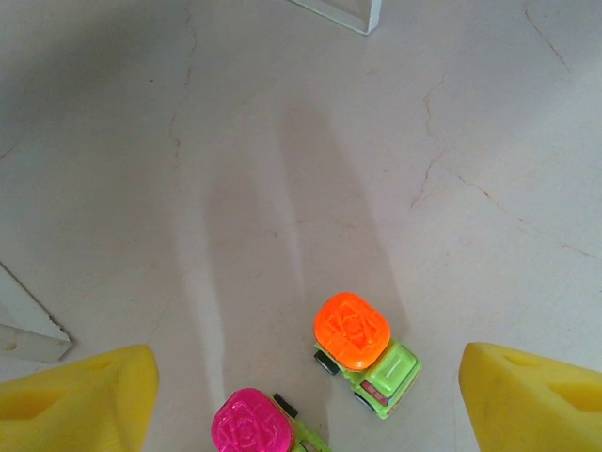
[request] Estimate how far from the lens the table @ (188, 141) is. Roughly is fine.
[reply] about 9 inches
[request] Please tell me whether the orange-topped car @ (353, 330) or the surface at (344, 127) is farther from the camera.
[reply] the surface at (344, 127)
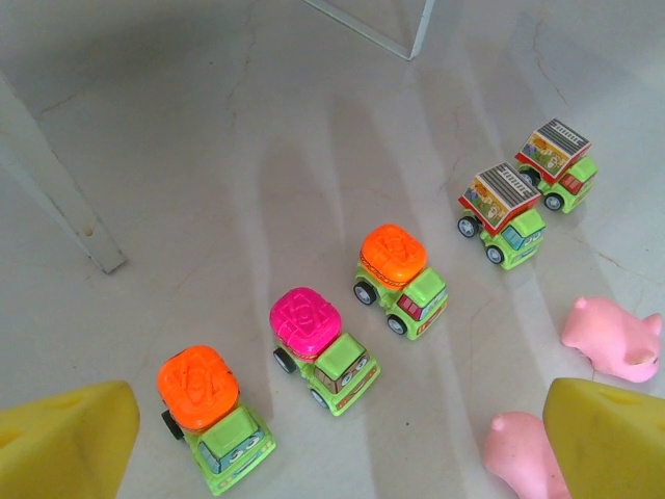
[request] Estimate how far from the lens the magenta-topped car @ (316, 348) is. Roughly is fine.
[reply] about 7 inches
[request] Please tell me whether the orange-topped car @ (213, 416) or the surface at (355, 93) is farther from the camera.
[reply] the surface at (355, 93)
